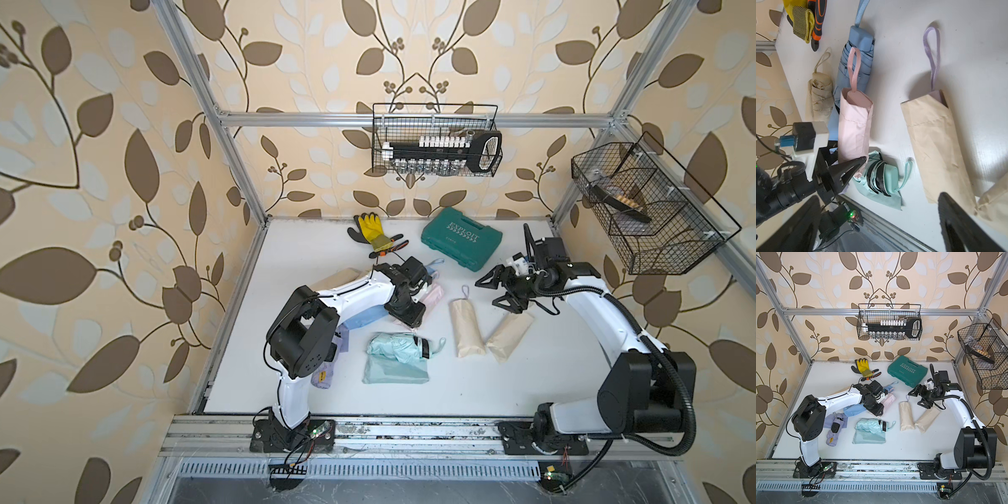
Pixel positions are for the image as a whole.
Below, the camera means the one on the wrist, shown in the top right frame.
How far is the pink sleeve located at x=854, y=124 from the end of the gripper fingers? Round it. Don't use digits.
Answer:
Fifteen centimetres.
